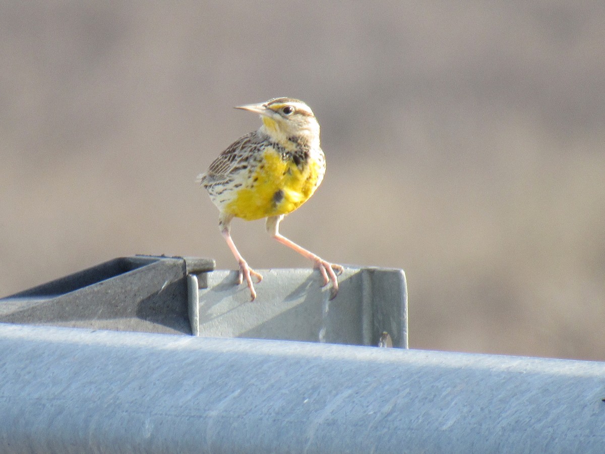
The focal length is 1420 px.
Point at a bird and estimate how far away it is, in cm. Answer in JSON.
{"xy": [269, 179], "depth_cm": 113.5}
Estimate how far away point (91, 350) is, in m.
0.613
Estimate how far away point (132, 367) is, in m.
0.602
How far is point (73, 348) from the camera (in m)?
0.615
